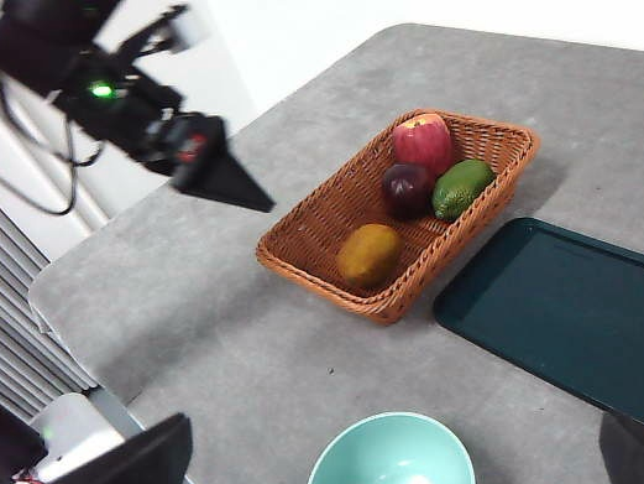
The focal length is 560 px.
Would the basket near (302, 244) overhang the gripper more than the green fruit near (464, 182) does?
yes
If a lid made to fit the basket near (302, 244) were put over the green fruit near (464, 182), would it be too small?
no
